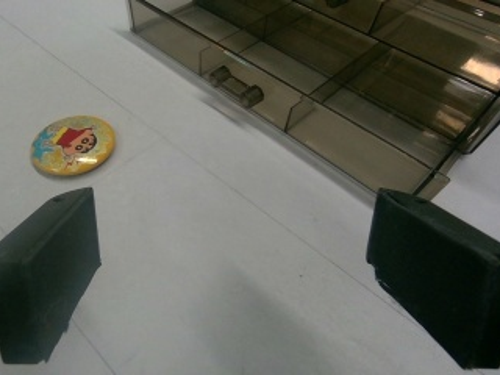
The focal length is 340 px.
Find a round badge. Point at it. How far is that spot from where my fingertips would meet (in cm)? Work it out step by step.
Where the fingertips would meet: at (229, 207), depth ≈ 11.2 cm
Round badge: at (75, 142), depth ≈ 17.8 cm
Ahead = object depth − fingertip depth = 17.8 − 11.2 = 6.6 cm
Right of the fingertips ≈ -7.5 cm
Down from the fingertips ≈ -3.0 cm
Distance = √(ahead² + right² + down²) = √(6.6² + (-7.5)² + (-3.0)²) = 10.4 cm
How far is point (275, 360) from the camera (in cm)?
12.6
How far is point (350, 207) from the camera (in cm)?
16.9
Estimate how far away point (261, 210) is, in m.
0.17
